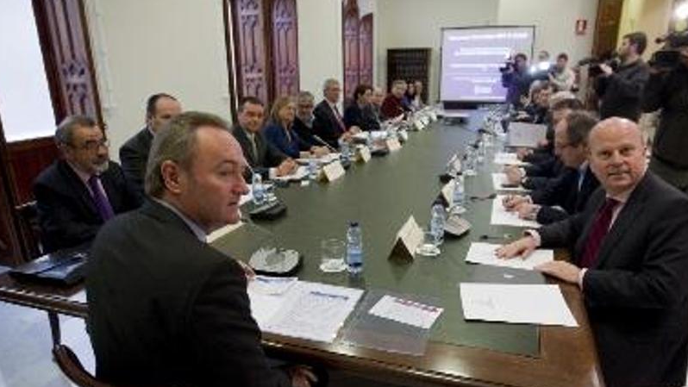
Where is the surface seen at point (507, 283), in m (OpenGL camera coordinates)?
(0.49, -0.27, -1.44)

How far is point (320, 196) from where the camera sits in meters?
2.50

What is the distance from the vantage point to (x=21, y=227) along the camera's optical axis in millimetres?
3166

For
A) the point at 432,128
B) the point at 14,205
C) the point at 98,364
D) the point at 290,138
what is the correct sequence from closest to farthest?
1. the point at 98,364
2. the point at 14,205
3. the point at 290,138
4. the point at 432,128

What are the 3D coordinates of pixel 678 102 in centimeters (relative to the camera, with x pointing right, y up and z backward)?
(199, 54, -284)

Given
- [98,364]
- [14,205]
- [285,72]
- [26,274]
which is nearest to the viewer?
[98,364]

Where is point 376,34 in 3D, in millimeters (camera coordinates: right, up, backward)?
(691, 3385, -10219)

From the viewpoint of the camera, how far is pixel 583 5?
27.8 feet

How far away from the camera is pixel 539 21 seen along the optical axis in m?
8.69

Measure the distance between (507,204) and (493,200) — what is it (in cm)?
17

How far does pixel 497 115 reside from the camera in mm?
6173

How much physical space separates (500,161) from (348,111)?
273 centimetres

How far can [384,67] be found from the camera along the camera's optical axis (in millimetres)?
10635

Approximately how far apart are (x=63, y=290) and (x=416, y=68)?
31.7ft

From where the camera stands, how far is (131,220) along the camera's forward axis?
999 mm

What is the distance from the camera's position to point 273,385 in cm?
95

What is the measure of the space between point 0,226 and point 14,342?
47.1 inches

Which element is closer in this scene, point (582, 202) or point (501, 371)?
point (501, 371)

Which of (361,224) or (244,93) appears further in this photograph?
(244,93)

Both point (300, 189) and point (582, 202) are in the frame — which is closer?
point (582, 202)

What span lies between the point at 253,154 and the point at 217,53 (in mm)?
2058

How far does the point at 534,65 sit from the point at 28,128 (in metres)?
7.31

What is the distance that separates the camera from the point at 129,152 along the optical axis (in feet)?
8.57
